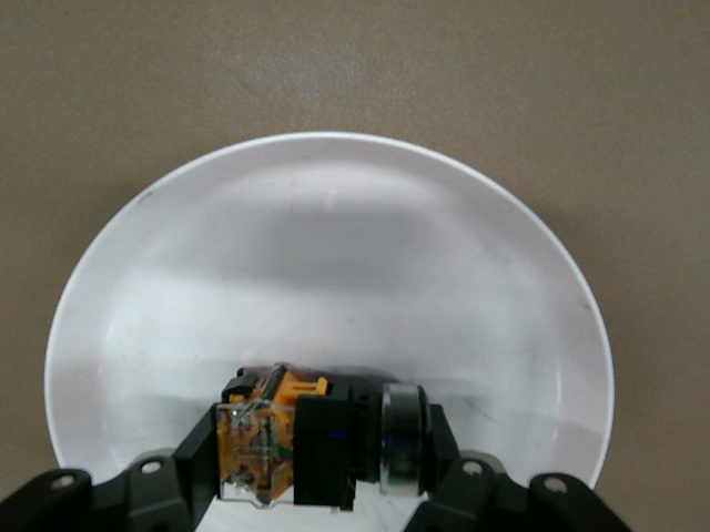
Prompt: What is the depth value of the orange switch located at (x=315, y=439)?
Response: roughly 128 mm

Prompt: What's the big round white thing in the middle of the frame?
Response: It's a white plate or shallow dish.

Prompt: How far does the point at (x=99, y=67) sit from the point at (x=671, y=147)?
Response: roughly 185 mm

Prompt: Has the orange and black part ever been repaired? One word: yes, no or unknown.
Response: Unknown

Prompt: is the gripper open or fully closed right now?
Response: It's partly open, with its fingers on either side of the orange and black part.

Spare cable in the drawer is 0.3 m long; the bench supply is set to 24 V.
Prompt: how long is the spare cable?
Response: The spare cable is 0.3 m long.

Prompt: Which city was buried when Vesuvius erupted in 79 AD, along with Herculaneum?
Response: Pompeii was buried in that eruption.

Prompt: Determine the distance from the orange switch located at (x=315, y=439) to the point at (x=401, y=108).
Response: roughly 106 mm

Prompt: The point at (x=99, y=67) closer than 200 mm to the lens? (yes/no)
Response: yes

